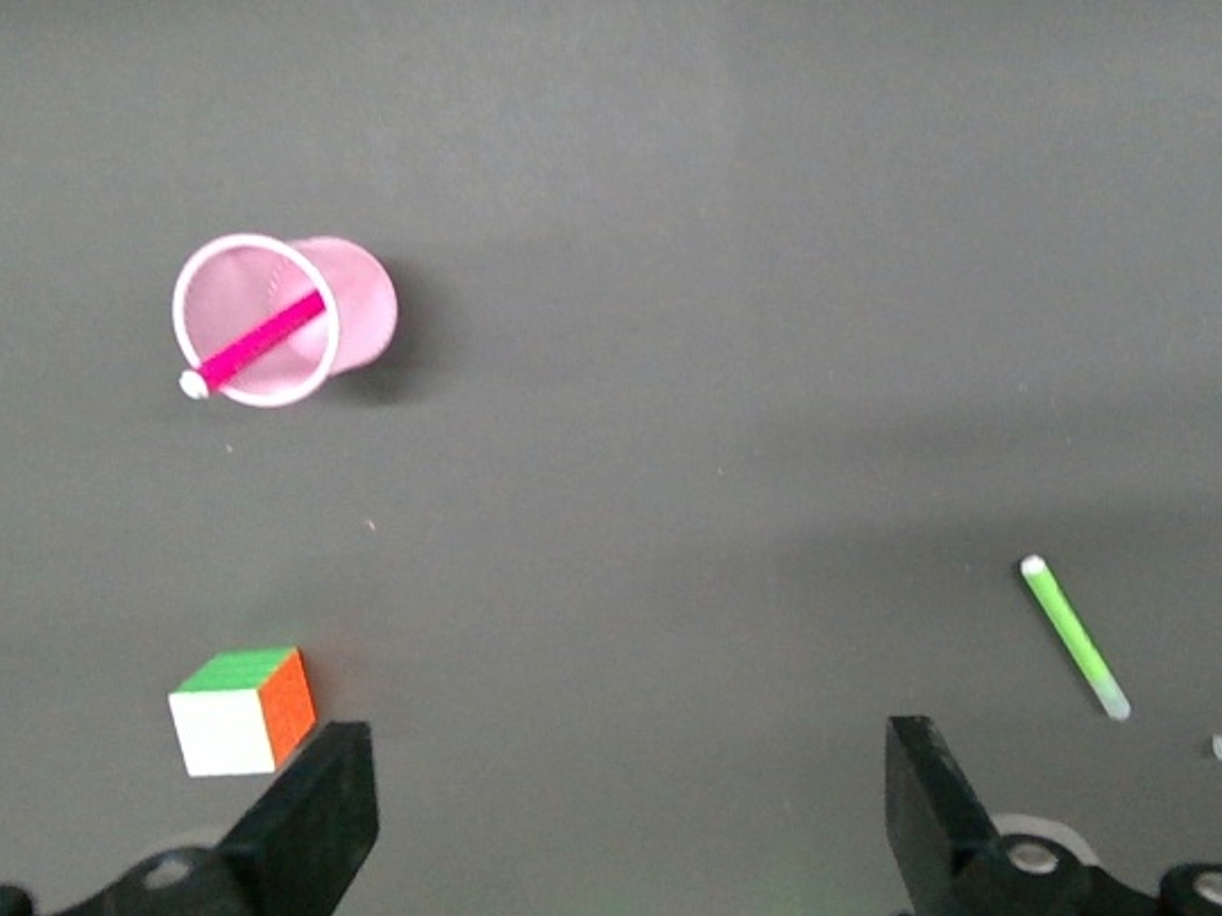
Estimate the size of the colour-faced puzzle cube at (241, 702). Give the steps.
Actual size: about 8.5 cm
Edge pixels: (231, 654), (257, 773)
Size in pixels = sqrt((257 - 231)^2 + (773 - 654)^2) = 122 px
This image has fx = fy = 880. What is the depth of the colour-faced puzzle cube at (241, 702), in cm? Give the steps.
Depth = focal length * actual size / size in pixels = 880 * 8.5 / 122 = 61.3 cm
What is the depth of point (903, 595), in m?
0.59
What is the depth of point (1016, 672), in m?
0.60
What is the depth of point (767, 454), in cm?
57.0
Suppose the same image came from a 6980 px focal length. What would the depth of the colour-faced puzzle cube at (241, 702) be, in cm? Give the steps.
Depth = focal length * actual size / size in pixels = 6980 * 8.5 / 122 = 486.3 cm
